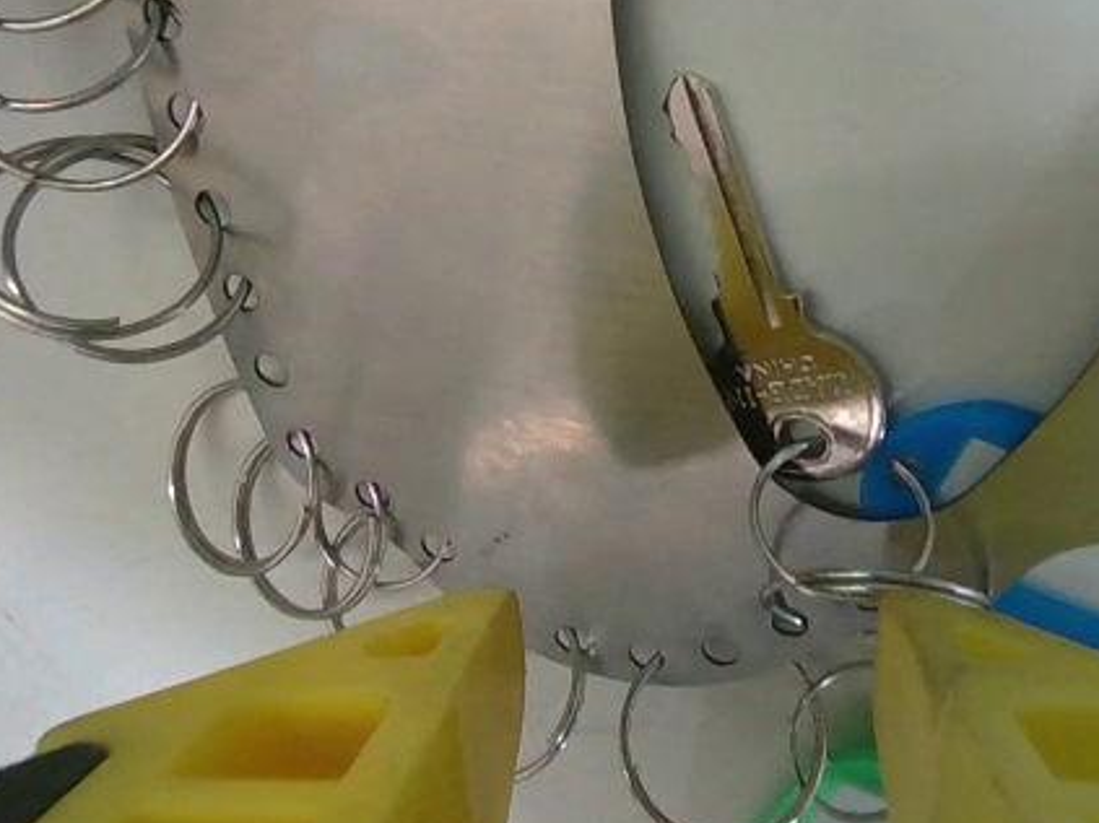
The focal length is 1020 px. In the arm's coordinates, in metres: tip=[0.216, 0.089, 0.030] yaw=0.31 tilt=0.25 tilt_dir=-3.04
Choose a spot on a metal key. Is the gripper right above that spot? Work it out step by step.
Metal key: at (757, 289)
Spot straight below the gripper: (738, 531)
Offset right in the picture ~ 0.002 m
Offset up in the picture ~ 0.029 m
Picture right, in the arm's axes = (cos(yaw), sin(yaw)) = (cos(0.31), sin(0.31)) = (0.952, 0.305)
Picture up, in the arm's axes = (-sin(yaw), cos(yaw)) = (-0.305, 0.952)
Move = offset right * picture right + offset up * picture up = 0.002 * (0.952, 0.305) + 0.029 * (-0.305, 0.952) = (-0.007, 0.028) m
Target = tip + move = (0.216, 0.089) + (-0.007, 0.028) = (0.209, 0.117) m
Length of the move = sqrt((-0.007)**2 + 0.028**2) = 0.029 m
Lined up (within 0.02 m)? 0.029 >= 0.02, so no
